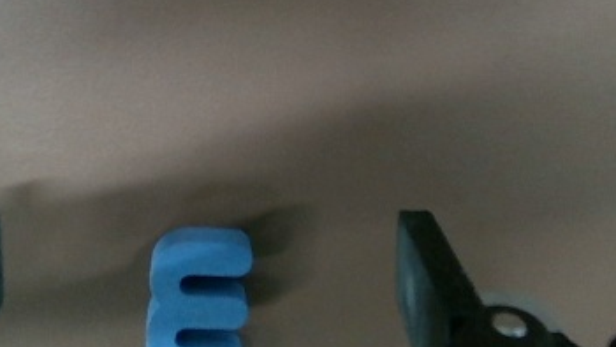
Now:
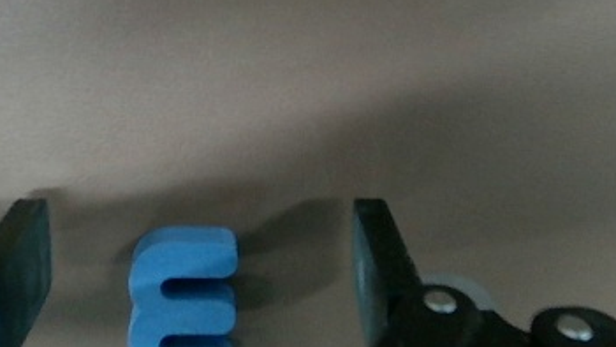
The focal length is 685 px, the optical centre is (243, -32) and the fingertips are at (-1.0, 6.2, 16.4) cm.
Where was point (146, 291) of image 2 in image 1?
[166, 286]
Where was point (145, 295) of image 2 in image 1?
[164, 289]
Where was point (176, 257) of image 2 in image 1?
[194, 255]
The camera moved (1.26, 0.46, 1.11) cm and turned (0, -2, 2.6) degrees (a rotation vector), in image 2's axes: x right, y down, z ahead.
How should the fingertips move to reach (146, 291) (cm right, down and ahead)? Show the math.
Match in image 1: (166, 286)
Lens distortion: small
Without the rotation = (166, 286) rotated by (0, 2, -2.6) degrees = (205, 288)
Shift in x = 205 − 146 = 59 px
Pixels from centre = 205 − 243 = -38 px
Depth = (focal length × move right − pixels from centre × move ahead) / shift = (685 × 1.26 − (-38) × 1.11) / 59 = (863.1 − (-42.18)) / 59 = 905.28 / 59 = 15.3 cm
Right of the camera = (x − centre x) × depth / focal length = (146 − 243) × 15.3 / 685 = -2.2 cm
Down from the camera = (y − centre y) × depth / focal length = (291 − (-32)) × 15.3 / 685 = 7.2 cm
From the fingertips = (right, down, depth) − fingertips = (-2.2, 7.2, 15.3) − (-1.0, 6.2, 16.4) = (-1.2, 1.0, -1.1) cm
Would the fingertips close on that exact spot? yes
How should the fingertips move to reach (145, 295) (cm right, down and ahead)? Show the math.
Match in image 1: (164, 289)
Lens distortion: small
Without the rotation = (164, 289) rotated by (0, 2, -2.6) degrees = (203, 291)
Shift in x = 203 − 145 = 58 px
Pixels from centre = 203 − 243 = -40 px
Depth = (focal length × move right − pixels from centre × move ahead) / shift = (685 × 1.26 − (-40) × 1.11) / 58 = (863.1 − (-44.4)) / 58 = 907.5 / 58 = 15.6 cm
Right of the camera = (x − centre x) × depth / focal length = (145 − 243) × 15.6 / 685 = -2.2 cm
Down from the camera = (y − centre y) × depth / focal length = (295 − (-32)) × 15.6 / 685 = 7.4 cm
From the fingertips = (right, down, depth) − fingertips = (-2.2, 7.4, 15.6) − (-1.0, 6.2, 16.4) = (-1.2, 1.2, -0.8) cm
Would the fingertips close on that exact spot? maybe
